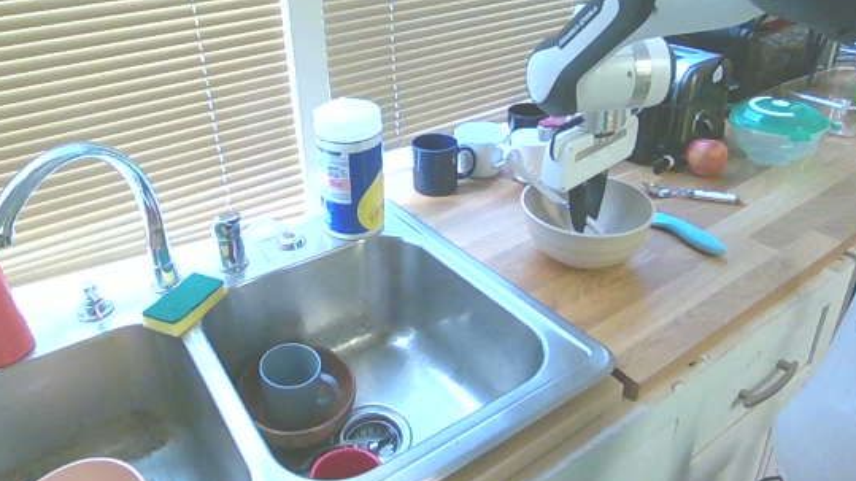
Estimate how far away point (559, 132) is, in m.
0.850
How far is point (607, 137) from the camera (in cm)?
88.6
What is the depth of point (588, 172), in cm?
90.0
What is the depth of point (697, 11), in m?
0.569
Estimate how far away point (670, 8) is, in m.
0.580
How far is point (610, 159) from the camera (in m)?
0.933
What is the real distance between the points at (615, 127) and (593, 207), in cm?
15.4
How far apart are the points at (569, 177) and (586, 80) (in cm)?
18.5
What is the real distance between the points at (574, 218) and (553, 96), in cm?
28.1
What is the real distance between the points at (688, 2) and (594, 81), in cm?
18.2
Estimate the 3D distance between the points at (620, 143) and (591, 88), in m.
0.239
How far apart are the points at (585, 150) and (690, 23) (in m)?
0.322
